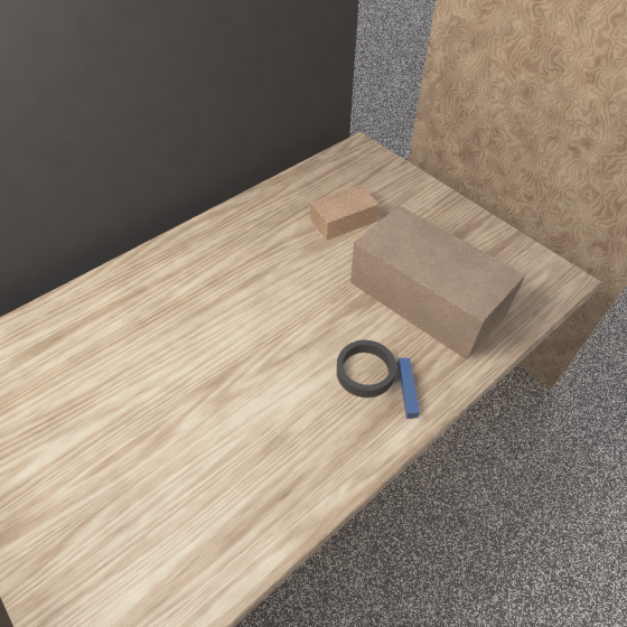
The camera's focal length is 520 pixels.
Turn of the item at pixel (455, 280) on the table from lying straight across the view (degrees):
43
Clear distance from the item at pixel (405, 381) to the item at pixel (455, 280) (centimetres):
7.1
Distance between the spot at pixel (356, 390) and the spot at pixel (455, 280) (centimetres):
23.7
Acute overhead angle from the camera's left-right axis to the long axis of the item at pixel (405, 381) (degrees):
88
